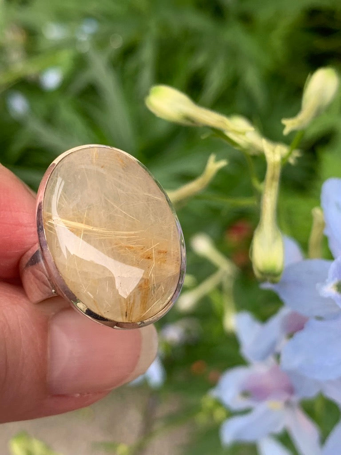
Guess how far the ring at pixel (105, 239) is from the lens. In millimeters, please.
approx. 89 mm
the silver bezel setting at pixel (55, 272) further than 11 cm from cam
no
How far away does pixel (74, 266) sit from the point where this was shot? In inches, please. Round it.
approx. 3 in
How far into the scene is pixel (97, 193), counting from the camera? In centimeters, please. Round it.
approx. 9 cm
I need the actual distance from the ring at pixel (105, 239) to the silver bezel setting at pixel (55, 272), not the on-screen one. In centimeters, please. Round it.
approx. 1 cm
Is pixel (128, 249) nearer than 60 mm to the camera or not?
no
